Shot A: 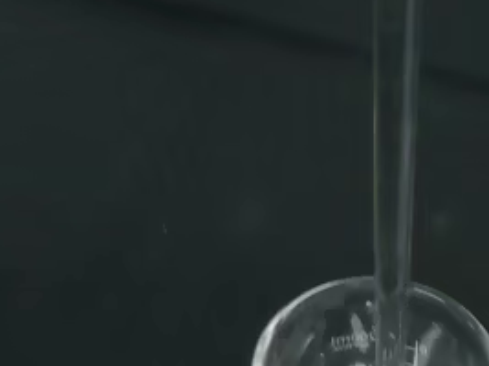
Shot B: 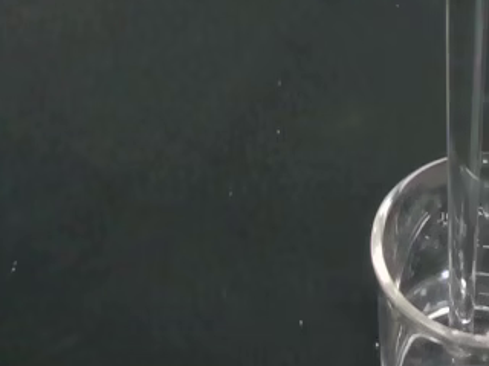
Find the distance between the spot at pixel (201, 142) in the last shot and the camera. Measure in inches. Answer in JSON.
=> {"answer_in": 16.9}
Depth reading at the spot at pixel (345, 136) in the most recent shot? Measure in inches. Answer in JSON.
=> {"answer_in": 16.6}
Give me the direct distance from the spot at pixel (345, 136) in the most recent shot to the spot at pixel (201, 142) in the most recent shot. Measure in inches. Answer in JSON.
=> {"answer_in": 2.6}
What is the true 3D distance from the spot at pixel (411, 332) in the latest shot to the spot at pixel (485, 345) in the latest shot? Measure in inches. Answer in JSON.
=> {"answer_in": 1.0}
